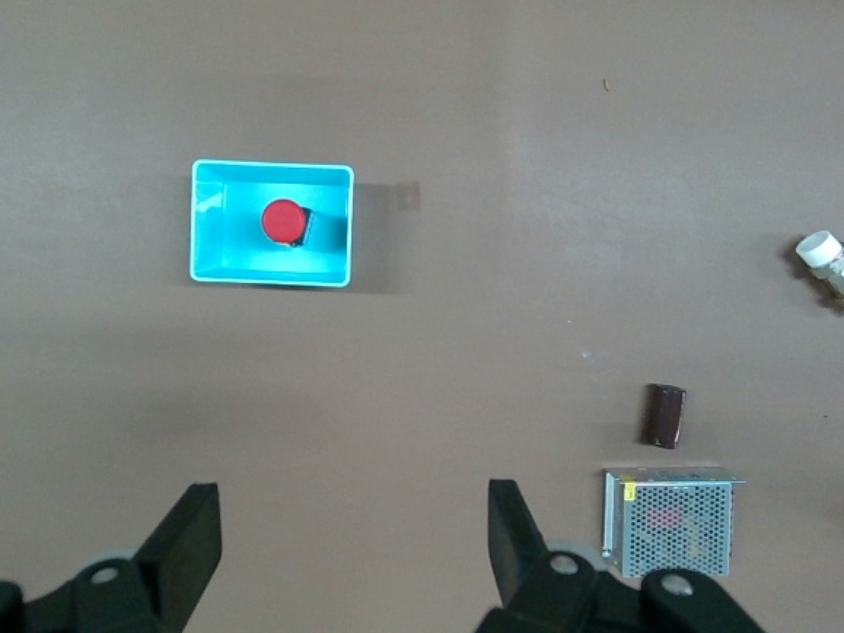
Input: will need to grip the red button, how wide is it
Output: 0.038 meters
